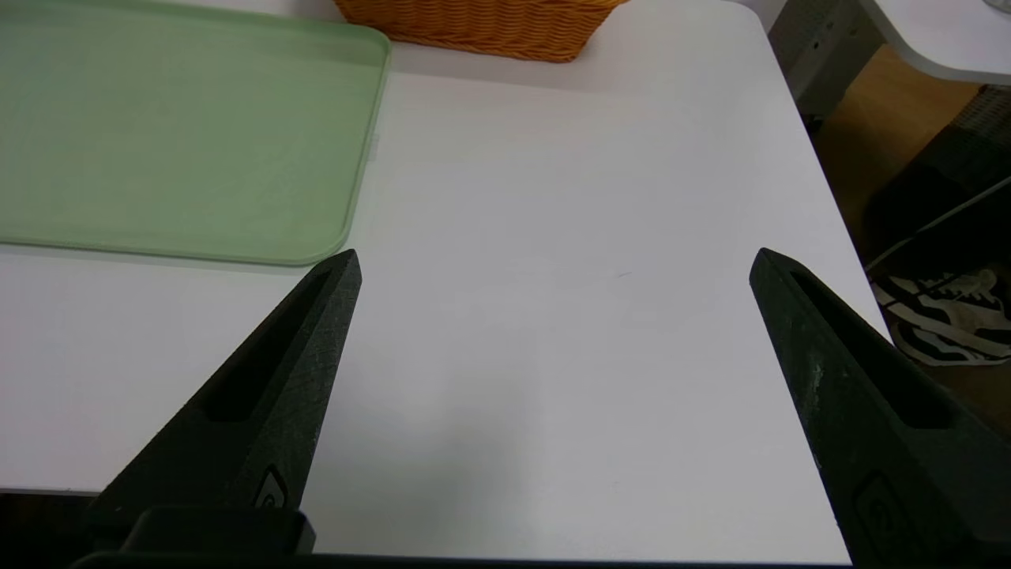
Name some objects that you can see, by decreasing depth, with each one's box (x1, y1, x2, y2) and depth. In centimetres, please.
1. black and white sneaker: [890, 321, 1011, 367]; 110.0 cm
2. black and white sneaker: [871, 269, 1011, 359]; 98.0 cm
3. green tray: [0, 0, 390, 265]; 39.0 cm

